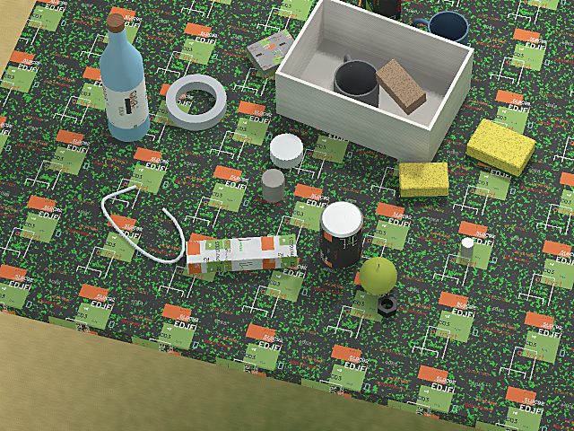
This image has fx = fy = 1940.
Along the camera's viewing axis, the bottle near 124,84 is 3.38 m out.
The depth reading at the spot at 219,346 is 3.28 m.
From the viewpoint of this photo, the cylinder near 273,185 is 3.41 m away.
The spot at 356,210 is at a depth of 3.30 m.
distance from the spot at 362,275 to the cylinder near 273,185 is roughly 0.24 m
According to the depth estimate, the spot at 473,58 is 3.50 m from the camera.
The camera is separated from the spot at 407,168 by 3.44 m.
